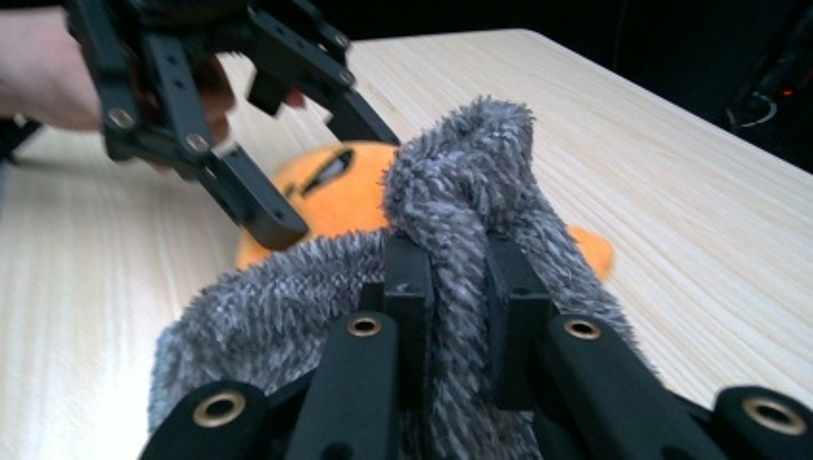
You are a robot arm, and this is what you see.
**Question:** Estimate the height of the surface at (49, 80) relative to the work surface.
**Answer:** 96 mm

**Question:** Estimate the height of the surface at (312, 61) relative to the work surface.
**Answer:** 113 mm

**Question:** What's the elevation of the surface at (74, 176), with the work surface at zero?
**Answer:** 0 mm

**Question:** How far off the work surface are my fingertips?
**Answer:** 104 mm

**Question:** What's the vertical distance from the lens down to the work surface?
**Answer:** 184 mm

